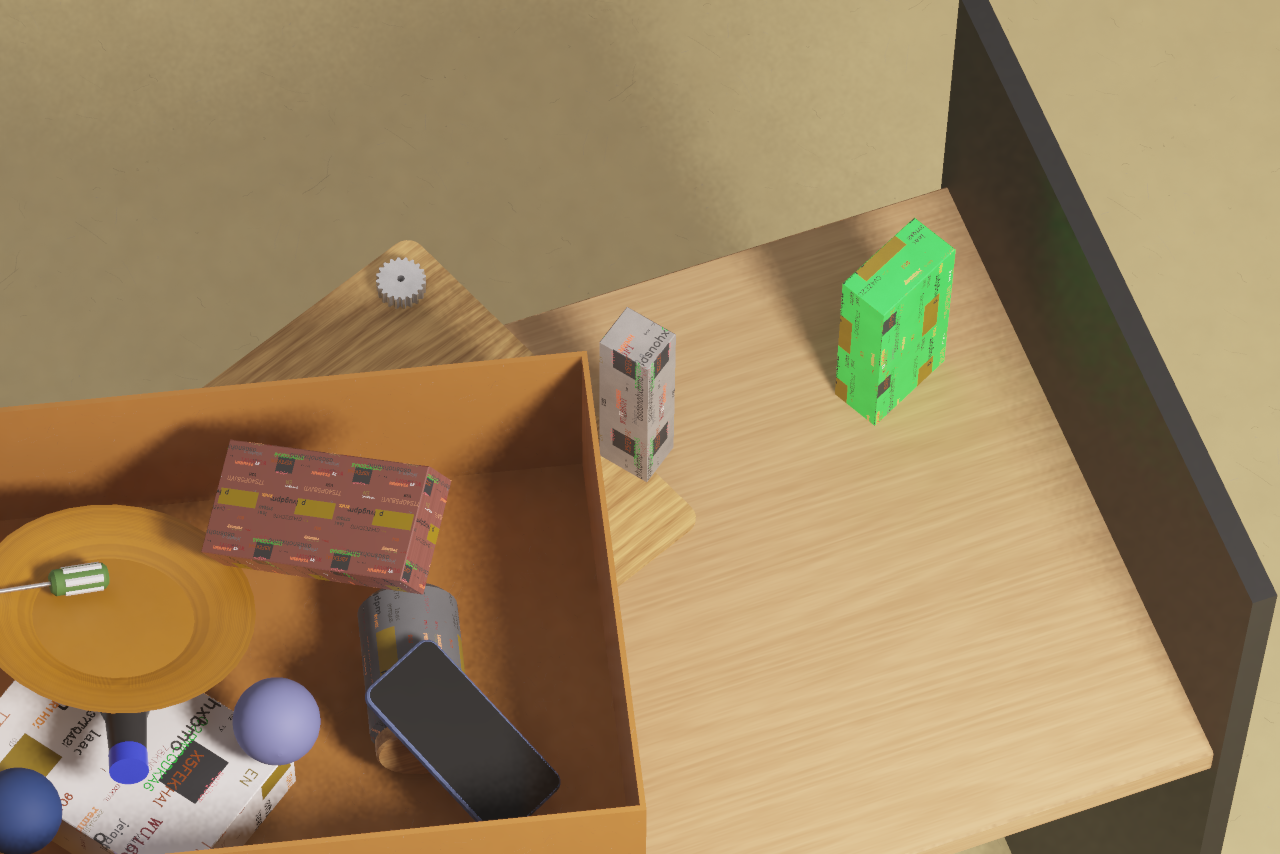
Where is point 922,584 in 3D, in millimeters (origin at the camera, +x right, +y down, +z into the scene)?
(224, 125, 4411)

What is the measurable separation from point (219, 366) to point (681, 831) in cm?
122.0

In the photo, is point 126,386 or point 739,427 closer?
point 739,427

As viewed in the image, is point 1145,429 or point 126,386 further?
point 126,386

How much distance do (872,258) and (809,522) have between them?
0.227 meters

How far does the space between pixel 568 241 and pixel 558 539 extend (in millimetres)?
1062

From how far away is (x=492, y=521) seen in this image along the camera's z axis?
4432mm

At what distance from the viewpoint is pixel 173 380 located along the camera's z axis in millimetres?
5368

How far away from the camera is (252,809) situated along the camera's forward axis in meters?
4.259

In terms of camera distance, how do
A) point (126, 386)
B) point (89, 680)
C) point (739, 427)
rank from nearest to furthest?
point (89, 680)
point (739, 427)
point (126, 386)

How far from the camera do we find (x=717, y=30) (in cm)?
557.8

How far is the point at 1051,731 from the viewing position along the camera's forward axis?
4346 millimetres

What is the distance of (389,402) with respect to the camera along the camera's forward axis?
14.243 feet

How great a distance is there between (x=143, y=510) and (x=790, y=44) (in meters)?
1.434

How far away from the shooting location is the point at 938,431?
448.3 cm

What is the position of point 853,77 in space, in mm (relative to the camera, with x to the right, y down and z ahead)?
(213, -349, 5550)

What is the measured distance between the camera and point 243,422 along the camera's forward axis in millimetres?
4342
